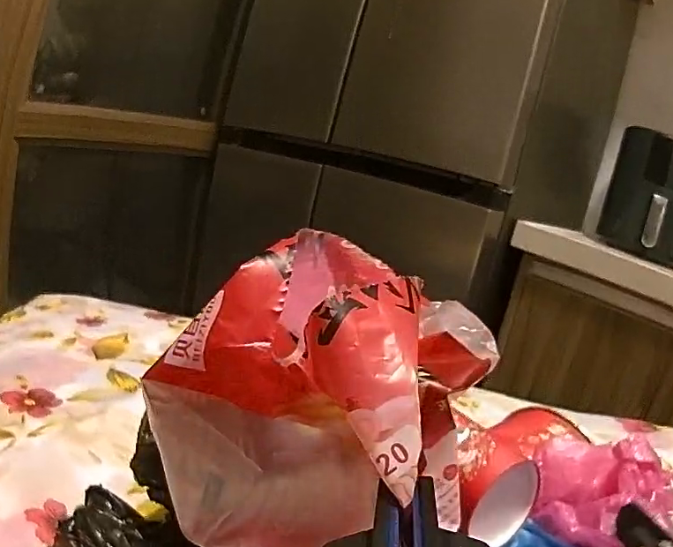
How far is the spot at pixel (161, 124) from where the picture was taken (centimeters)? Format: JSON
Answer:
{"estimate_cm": 118.1}
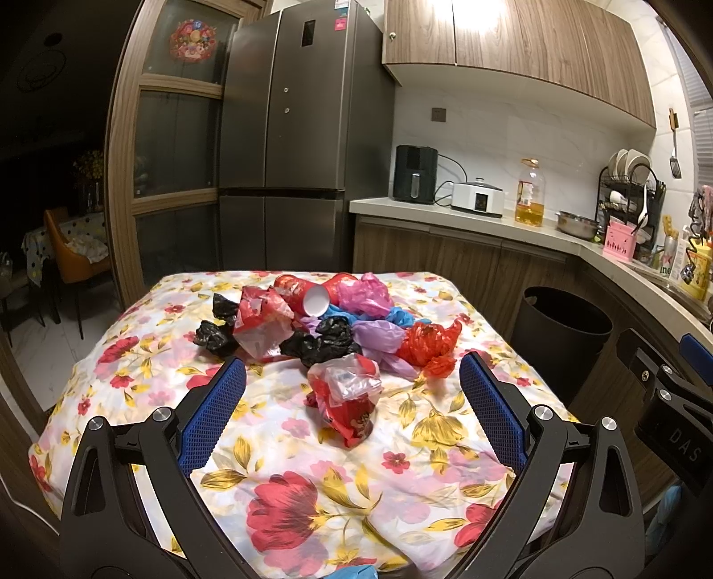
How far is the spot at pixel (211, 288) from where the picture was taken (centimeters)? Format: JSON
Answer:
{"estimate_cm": 54.9}
